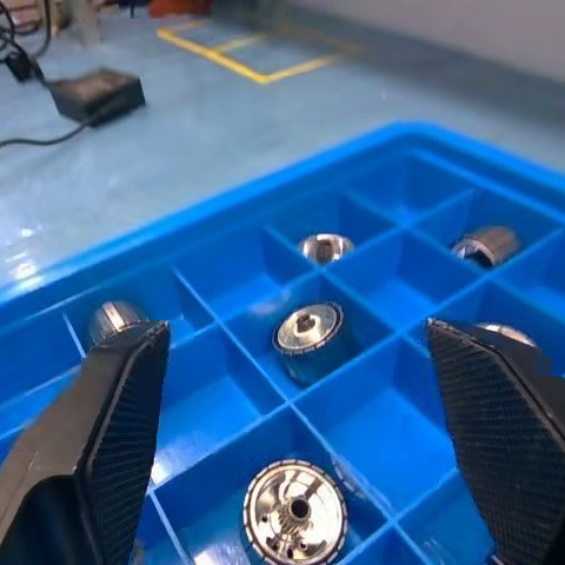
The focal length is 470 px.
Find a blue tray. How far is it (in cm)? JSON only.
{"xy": [383, 188], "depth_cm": 29.2}
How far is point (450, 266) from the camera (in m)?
0.23
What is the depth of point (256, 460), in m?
0.18
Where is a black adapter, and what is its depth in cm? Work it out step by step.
Position in the image: (92, 99)
Opposite edges: (57, 108), (141, 86)
Size in the image = sqrt((141 - 57)**2 + (108 - 86)**2) = 87 px
Actual size ~ 9.0 cm
Depth = focal length * actual size / size in the image = 470 * 9.0 / 87 = 48.6 cm
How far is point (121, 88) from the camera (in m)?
0.47
